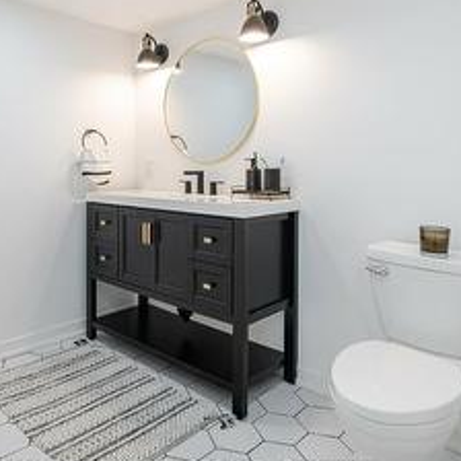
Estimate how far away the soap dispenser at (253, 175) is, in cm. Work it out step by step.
Opposite edges: (253, 152), (254, 193)
Real size: about 21.1 cm
Size in the image = sqrt((254 - 253)^2 + (193 - 152)^2) = 41 px
Focal length: about 440 px
Distance = focal length * real size / size in the image = 440 * 21.1 / 41 = 226.4 cm
